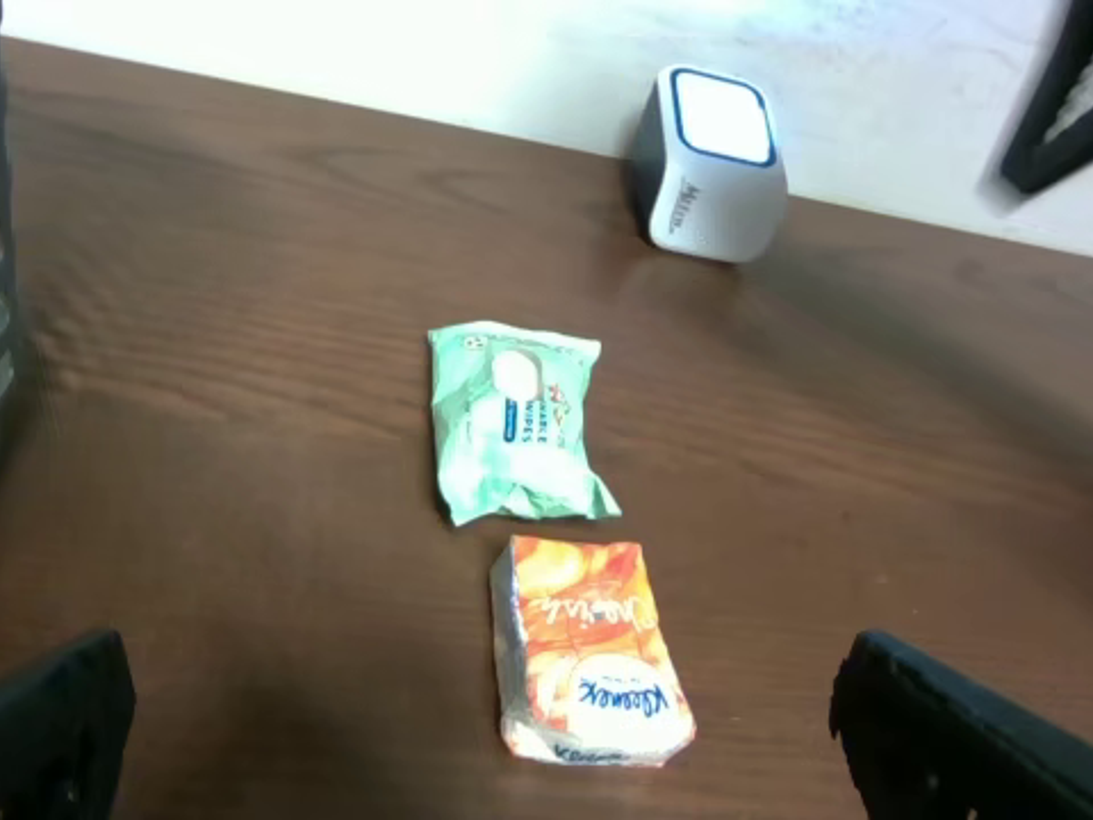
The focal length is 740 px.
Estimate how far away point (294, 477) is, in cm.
29.2
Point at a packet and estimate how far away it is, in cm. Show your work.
Location: (511, 374)
Endpoints: (435, 429), (580, 416)
Span in the image = sqrt((580 - 435)**2 + (429 - 416)**2) = 146 px
Real span ~ 6.1 cm
Depth = focal length * real span / span in the image = 740 * 6.1 / 146 = 30.9 cm
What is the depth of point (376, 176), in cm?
48.3
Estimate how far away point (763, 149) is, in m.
0.486
